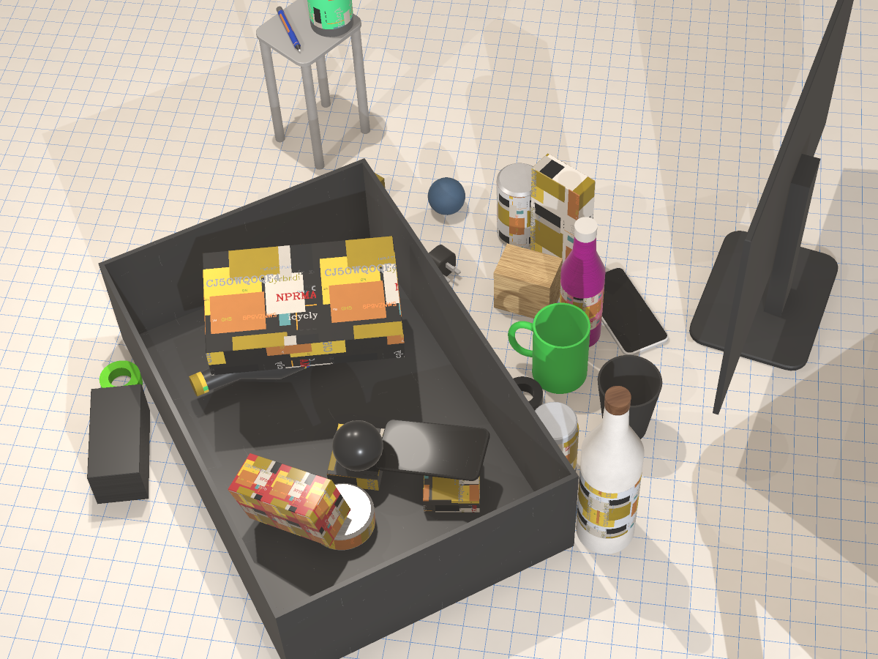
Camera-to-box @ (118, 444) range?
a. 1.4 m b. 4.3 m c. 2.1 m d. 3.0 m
c. 2.1 m
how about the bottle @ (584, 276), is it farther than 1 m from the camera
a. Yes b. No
a. Yes
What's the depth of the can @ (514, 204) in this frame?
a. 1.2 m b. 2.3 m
b. 2.3 m
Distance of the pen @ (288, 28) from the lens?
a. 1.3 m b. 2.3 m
b. 2.3 m
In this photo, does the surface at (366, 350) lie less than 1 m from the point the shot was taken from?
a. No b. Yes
a. No
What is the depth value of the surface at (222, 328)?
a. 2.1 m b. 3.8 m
a. 2.1 m
